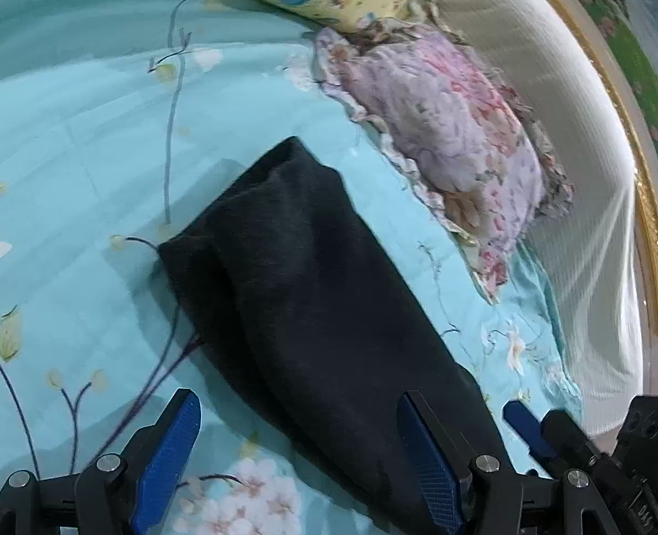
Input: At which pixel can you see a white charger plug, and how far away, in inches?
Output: White charger plug not found.
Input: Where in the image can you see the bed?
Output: x=30, y=167
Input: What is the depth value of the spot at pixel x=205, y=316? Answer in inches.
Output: 5.5
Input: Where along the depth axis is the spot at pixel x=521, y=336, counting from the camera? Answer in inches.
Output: 23.0
